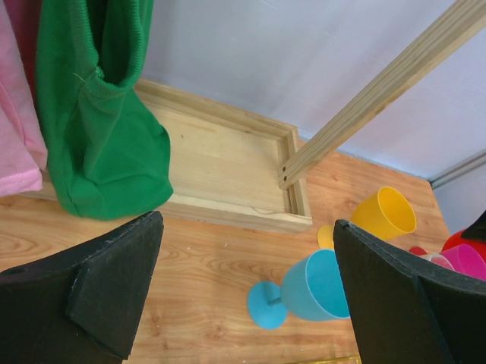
Give the distance from the end effector fingertips to the yellow cup near x=383, y=224. I need it in centimeters.
Answer: 38.5cm
